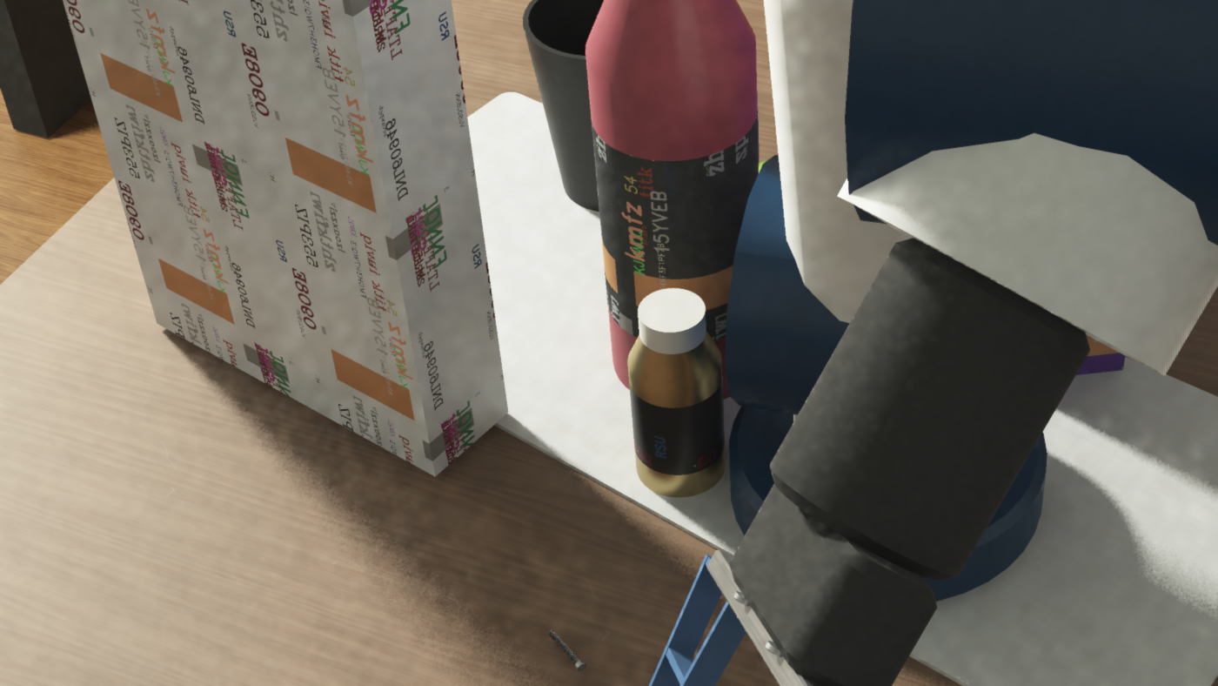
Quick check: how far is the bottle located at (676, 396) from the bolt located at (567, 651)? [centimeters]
12.3 cm.

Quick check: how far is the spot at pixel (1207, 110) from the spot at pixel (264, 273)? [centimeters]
60.9 cm.

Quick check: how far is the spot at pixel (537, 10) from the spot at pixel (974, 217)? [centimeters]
66.9 cm.

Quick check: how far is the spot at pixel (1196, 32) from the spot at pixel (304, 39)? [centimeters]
48.0 cm.

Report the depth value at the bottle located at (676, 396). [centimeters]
87.2 cm.

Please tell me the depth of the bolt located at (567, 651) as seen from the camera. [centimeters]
84.9 cm.

